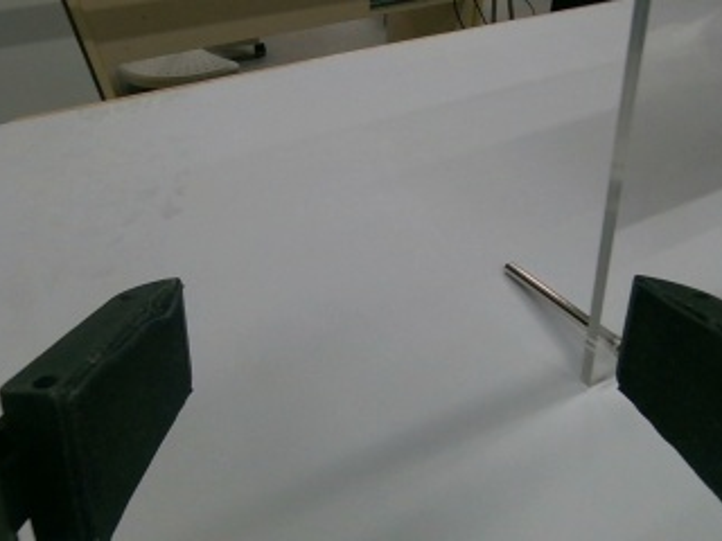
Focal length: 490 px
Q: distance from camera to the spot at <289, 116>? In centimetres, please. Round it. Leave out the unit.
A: 38
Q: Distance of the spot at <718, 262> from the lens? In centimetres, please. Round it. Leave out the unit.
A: 21
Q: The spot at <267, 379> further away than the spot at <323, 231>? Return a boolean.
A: False
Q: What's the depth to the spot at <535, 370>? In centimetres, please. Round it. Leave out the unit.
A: 20
